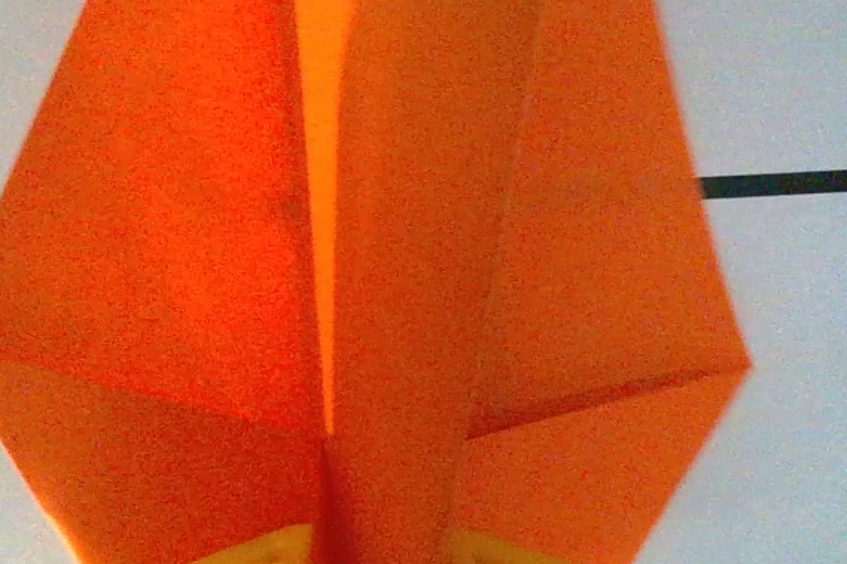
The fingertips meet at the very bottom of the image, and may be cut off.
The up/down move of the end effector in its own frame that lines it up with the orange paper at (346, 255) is 4cm up.
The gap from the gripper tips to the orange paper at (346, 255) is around 5cm.
